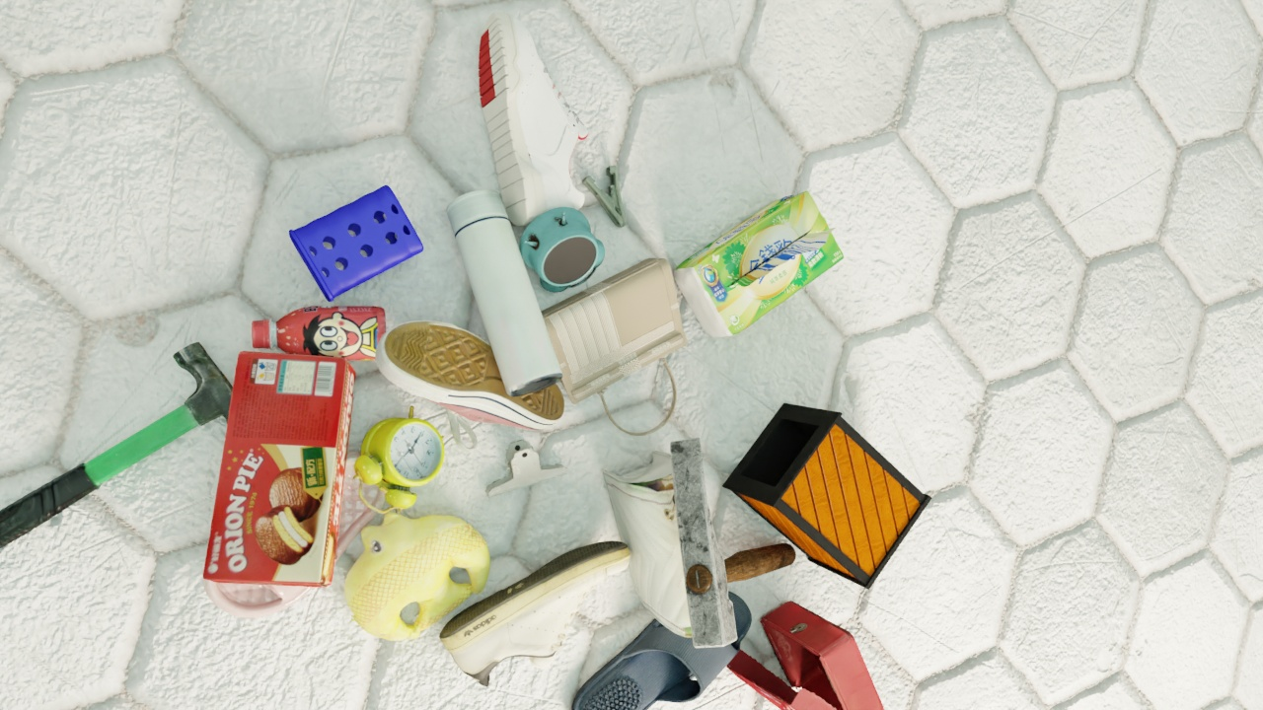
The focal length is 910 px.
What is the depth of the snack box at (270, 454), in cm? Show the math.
Opposite edges: (288, 354), (264, 584)
Physical span across the line of sight ≈ 24.1 cm
Span in the image = √((288 − 264)² + (584 − 354)²) = 231 px
Depth = focal length × physical span ÷ span in the image = 910 × 24.1 ÷ 231 = 94.9 cm
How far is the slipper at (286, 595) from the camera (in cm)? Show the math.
Opposite edges: (204, 587), (355, 455)
Physical span across the line of sight ≈ 22.0 cm
Span in the image = √((355 − 204)² + (587 − 455)²) = 201 px
Depth = focal length × physical span ÷ span in the image = 910 × 22.0 ÷ 201 = 99.6 cm
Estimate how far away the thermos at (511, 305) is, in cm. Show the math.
Opposite edges: (469, 191), (536, 390)
Physical span across the line of sight ≈ 23.5 cm
Span in the image = √((536 − 469)² + (390 − 191)²) = 210 px
Depth = focal length × physical span ÷ span in the image = 910 × 23.5 ÷ 210 = 101.8 cm
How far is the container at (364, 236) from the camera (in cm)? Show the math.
Opposite edges: (307, 268), (406, 213)
Physical span across the line of sight ≈ 12.3 cm
Span in the image = √((406 − 307)² + (268 − 213)²) = 113 px
Depth = focal length × physical span ÷ span in the image = 910 × 12.3 ÷ 113 = 99.1 cm
